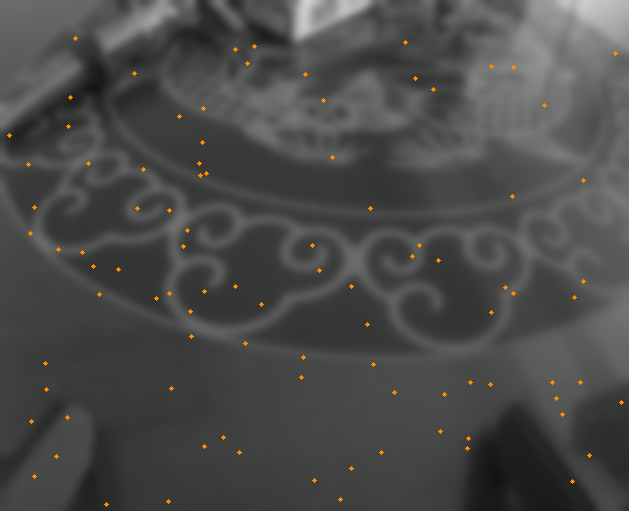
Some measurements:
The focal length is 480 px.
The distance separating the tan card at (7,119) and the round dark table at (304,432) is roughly 6.9in.
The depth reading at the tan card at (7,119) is 6.7in.
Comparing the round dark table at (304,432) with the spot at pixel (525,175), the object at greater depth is the spot at pixel (525,175).
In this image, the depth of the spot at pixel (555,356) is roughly 4.9in.
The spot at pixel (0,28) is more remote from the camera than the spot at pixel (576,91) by 1.6in.
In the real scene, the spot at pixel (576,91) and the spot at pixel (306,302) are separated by 7.4in, point to point.
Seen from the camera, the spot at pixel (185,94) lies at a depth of 7.6in.
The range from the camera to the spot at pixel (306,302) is 5.3in.
